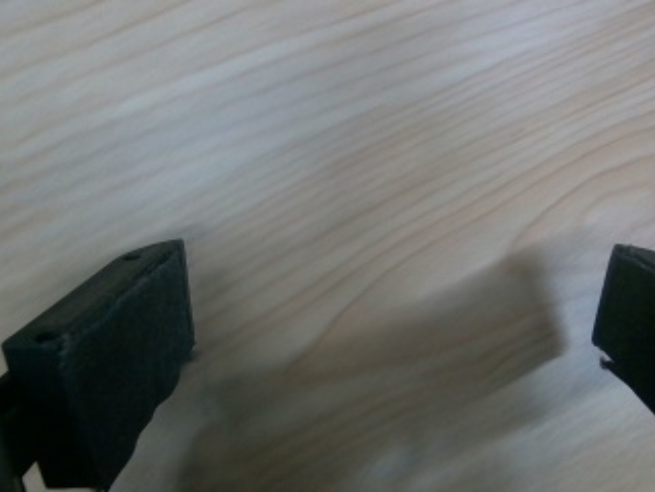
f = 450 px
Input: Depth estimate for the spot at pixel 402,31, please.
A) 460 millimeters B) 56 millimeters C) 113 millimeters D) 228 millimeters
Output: C)
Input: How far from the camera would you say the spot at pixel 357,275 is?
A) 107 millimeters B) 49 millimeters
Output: A)
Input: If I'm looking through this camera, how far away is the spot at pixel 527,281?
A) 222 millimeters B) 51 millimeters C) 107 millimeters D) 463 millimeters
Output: C)
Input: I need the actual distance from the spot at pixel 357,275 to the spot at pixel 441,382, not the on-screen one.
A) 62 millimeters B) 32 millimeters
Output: B)
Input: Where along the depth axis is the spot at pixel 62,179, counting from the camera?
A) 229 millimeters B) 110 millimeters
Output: B)
